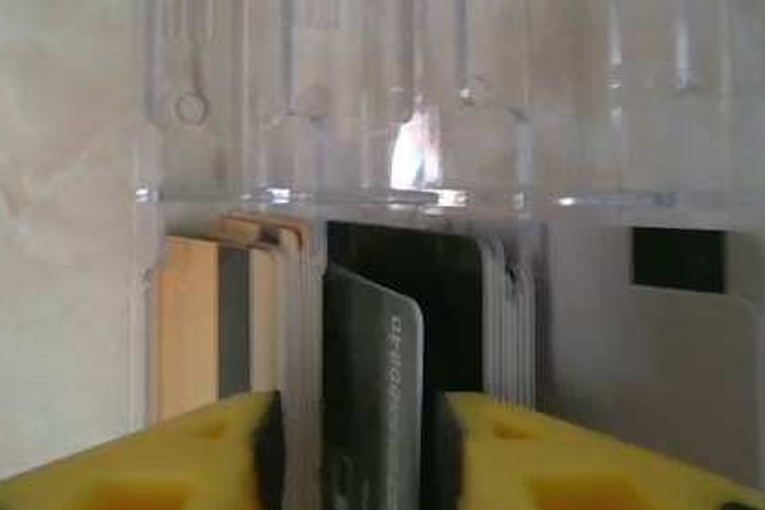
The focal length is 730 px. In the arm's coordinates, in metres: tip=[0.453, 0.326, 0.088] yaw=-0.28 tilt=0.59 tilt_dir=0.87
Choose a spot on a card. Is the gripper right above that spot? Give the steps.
Card: at (370, 323)
Going straight down, the gripper lands at: (343, 409)
Offset right in the picture: about 0.003 m
Offset up in the picture: about 0.012 m
Picture right, in the arm's axes = (cos(yaw), sin(yaw)) = (cos(-0.28), sin(-0.28)) = (0.961, -0.276)
Picture up, in the arm's axes = (-sin(yaw), cos(yaw)) = (0.276, 0.961)
Move = offset right * picture right + offset up * picture up = 0.003 * (0.961, -0.276) + 0.012 * (0.276, 0.961) = (0.006, 0.011) m
New position = tip + move = (0.453, 0.326) + (0.006, 0.011) = (0.459, 0.337) m
Distance to move = sqrt(0.006^2 + 0.011^2) = 0.013 m
Lined up (within 0.02 m)? 0.013 < 0.02, so yes
